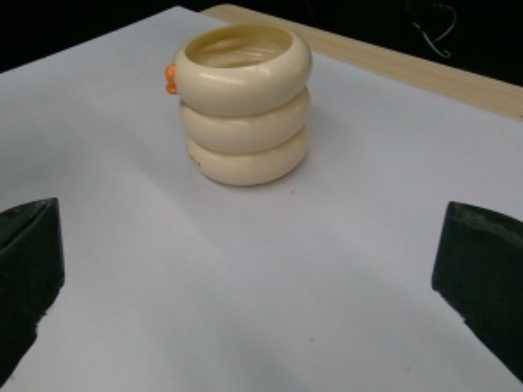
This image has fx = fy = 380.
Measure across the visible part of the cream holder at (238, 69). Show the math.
True size ≈ 12.8 cm
Edge pixels: (238, 25), (238, 184)
Size in pixels = 184 - 25 = 159 px
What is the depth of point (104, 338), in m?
0.228
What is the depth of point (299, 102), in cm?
27.3
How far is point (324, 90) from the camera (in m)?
0.398
